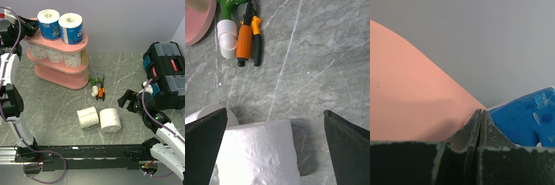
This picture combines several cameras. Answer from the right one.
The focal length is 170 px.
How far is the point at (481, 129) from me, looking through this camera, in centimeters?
9.7 cm.

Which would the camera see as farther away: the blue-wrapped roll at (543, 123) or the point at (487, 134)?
The blue-wrapped roll at (543, 123).

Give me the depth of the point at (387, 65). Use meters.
0.136 m.

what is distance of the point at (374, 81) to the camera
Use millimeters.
122 mm.

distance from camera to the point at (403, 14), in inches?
10.4 in.

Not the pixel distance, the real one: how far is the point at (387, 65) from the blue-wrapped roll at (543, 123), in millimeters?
127 mm.

